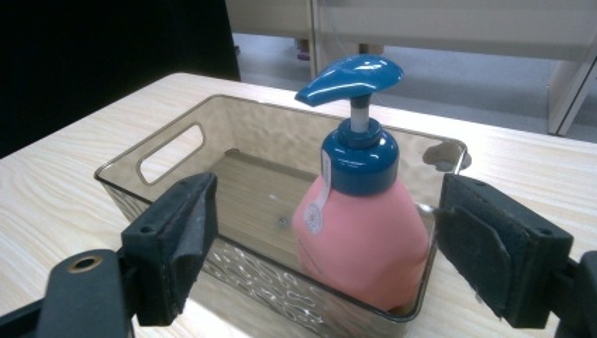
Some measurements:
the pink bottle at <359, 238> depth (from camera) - 15 cm
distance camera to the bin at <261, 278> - 19 cm
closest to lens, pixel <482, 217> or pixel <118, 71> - pixel <482, 217>
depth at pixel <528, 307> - 7 cm
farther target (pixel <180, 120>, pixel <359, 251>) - pixel <180, 120>
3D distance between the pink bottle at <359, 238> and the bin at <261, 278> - 8 cm
